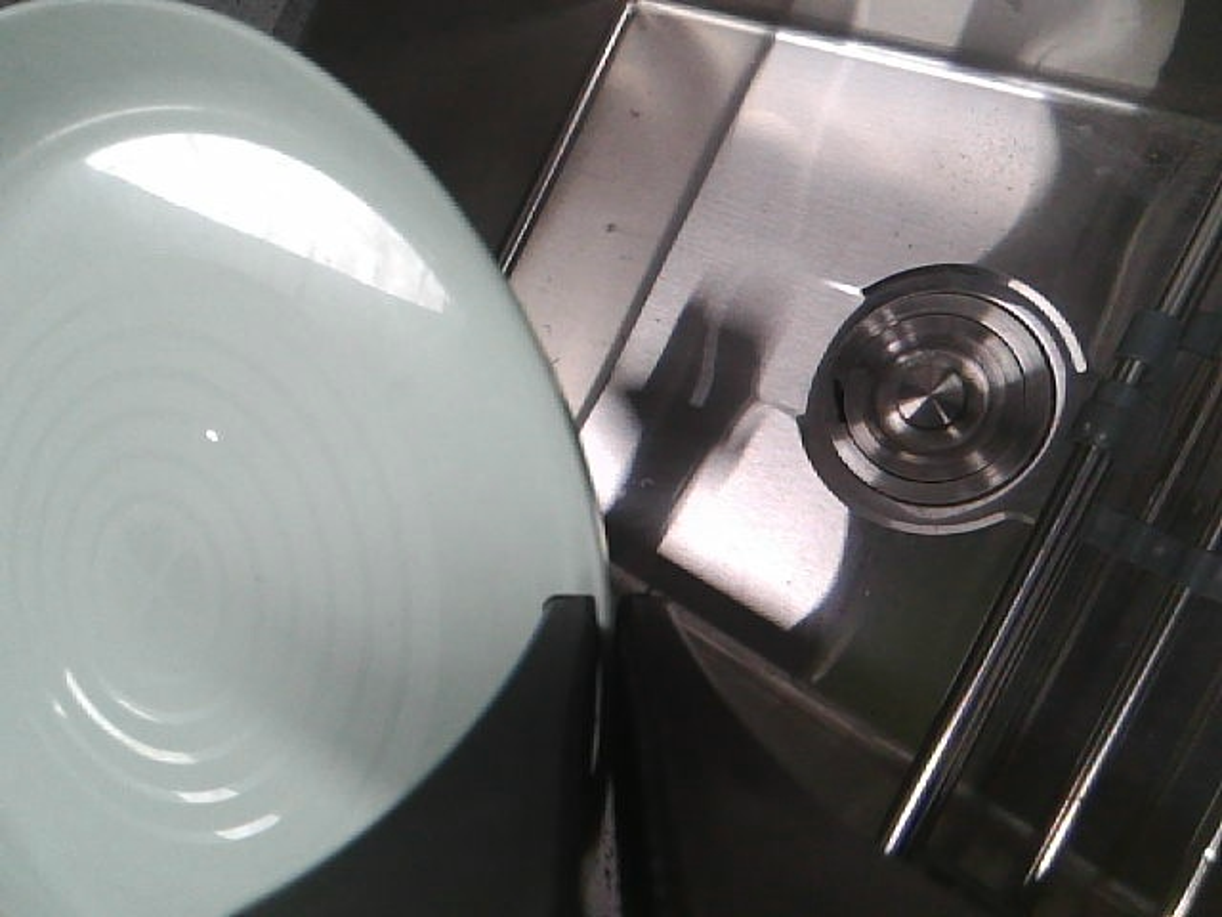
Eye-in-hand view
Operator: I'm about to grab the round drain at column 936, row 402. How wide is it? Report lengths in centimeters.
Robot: 11.2cm
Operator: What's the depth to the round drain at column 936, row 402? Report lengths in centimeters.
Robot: 45.9cm
